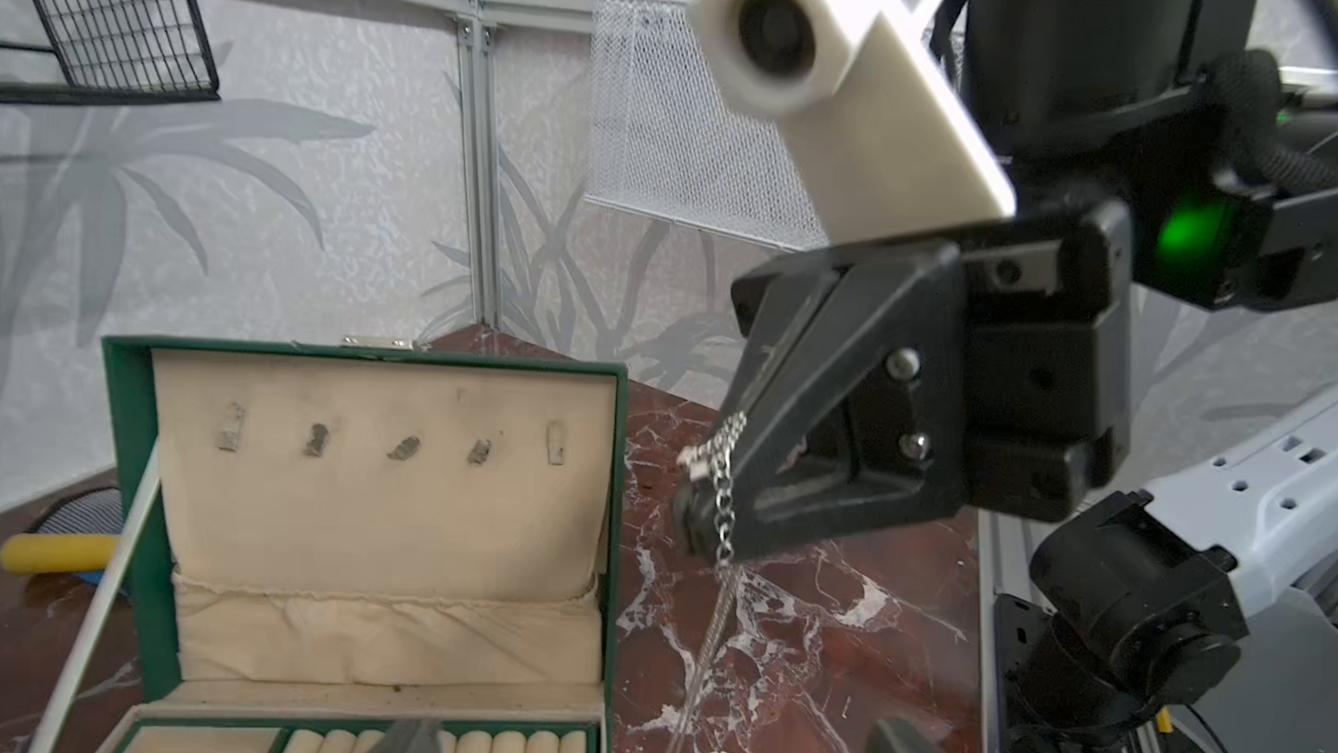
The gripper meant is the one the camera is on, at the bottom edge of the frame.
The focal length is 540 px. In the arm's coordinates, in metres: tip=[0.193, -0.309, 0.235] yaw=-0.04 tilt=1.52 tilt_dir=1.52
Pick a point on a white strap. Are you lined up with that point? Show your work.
White strap: at (86, 627)
Where the gripper would land if lowered vertically: below the image
Error right in the image: about -0.227 m
Error up in the image: about 0.105 m
Image right, in the arm's axes = (cos(yaw), sin(yaw)) = (cos(-0.04), sin(-0.04)) = (0.999, -0.040)
Image up, in the arm's axes = (-sin(yaw), cos(yaw)) = (0.040, 0.999)
Move = error right * image right + error up * image up = -0.227 * (0.999, -0.040) + 0.105 * (0.040, 0.999) = (-0.223, 0.114) m
Target = tip + move = (0.193, -0.309) + (-0.223, 0.114) = (-0.030, -0.195) m
Length of the move = sqrt((-0.223)^2 + 0.114^2) = 0.250 m
Lined up (within 0.02 m)? 0.250 >= 0.02, so no
